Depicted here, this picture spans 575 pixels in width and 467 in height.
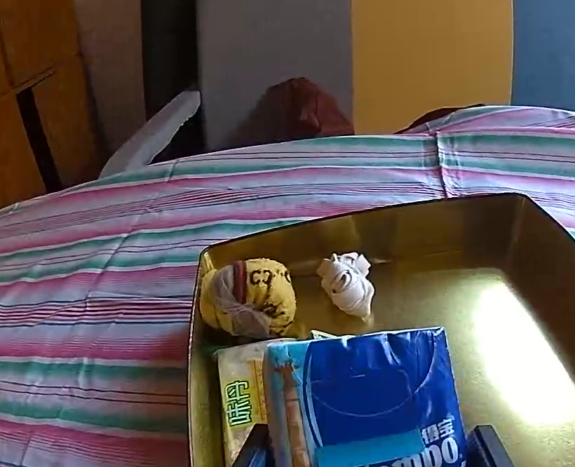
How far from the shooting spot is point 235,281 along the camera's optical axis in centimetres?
28.5

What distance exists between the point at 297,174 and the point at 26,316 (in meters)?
0.349

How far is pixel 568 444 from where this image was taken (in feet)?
0.639

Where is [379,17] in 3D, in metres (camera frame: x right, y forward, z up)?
(0.187, 0.908, 0.516)

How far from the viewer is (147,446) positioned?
0.252 m

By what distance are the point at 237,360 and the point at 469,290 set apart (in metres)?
0.189

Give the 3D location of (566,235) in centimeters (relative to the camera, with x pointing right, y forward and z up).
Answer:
(20.7, 27.6, 0.6)

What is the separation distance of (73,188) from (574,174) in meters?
0.724

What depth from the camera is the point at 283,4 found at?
944 mm

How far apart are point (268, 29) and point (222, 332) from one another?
0.880 metres

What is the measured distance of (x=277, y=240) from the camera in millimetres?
343

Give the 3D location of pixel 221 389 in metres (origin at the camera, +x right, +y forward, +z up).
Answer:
(-0.043, 0.251, -0.093)

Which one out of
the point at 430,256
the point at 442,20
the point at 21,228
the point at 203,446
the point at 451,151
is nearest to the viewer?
the point at 203,446

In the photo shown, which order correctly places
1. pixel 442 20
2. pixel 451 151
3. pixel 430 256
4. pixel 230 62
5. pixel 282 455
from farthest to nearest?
1. pixel 230 62
2. pixel 442 20
3. pixel 451 151
4. pixel 430 256
5. pixel 282 455

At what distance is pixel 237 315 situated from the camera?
285mm

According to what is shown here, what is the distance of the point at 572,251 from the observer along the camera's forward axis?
27.0cm

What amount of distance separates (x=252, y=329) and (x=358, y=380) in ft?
0.635

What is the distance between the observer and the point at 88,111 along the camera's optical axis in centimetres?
132.7

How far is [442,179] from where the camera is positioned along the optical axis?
0.471m

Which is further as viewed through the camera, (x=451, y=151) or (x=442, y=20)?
(x=442, y=20)

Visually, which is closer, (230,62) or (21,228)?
(21,228)

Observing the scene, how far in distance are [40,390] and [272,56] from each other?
0.894m

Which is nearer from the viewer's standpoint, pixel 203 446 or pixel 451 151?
pixel 203 446
